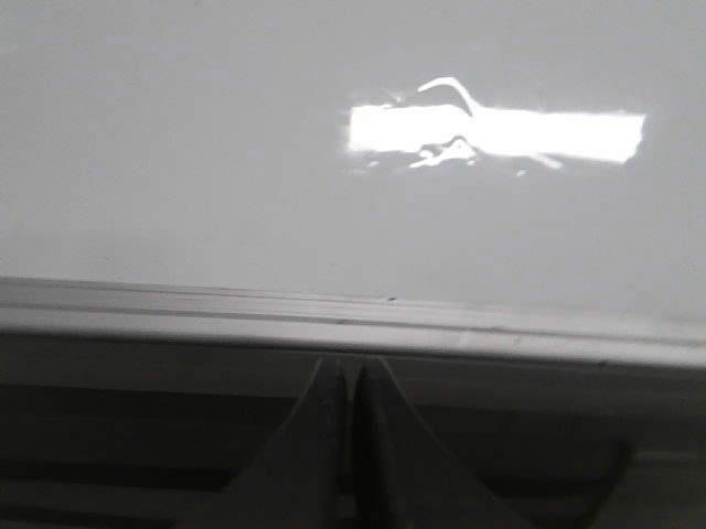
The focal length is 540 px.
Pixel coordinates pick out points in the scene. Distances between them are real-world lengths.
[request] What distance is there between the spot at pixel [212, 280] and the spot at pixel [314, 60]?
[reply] 10.1cm
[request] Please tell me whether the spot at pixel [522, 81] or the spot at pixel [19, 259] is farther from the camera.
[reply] the spot at pixel [522, 81]
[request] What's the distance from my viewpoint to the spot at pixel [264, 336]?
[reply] 20.1cm
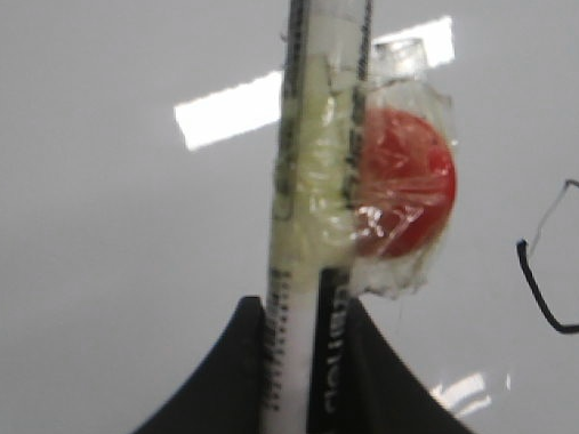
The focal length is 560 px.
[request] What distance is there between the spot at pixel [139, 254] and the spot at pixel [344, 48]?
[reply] 21.5cm
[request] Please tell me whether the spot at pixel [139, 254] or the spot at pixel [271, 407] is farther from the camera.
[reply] the spot at pixel [139, 254]
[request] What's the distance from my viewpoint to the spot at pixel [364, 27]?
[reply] 9.3cm
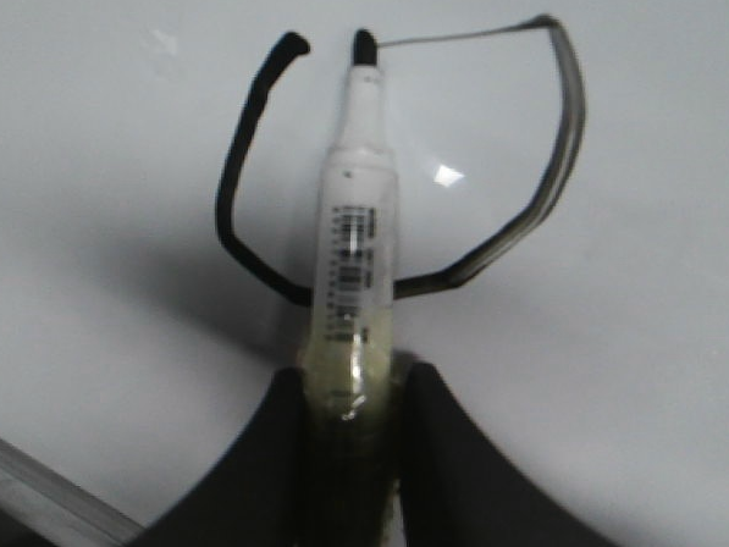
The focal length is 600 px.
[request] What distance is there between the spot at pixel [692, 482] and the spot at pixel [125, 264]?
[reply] 13.2cm
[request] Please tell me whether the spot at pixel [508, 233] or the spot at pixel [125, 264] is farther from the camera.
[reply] the spot at pixel [125, 264]
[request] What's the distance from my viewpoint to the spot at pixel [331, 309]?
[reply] 10.2cm
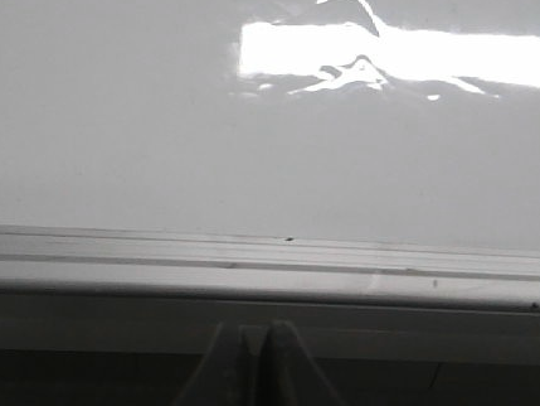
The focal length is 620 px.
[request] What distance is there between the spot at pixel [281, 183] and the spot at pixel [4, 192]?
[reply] 9.2cm
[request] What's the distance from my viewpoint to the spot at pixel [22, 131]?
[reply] 20.8cm
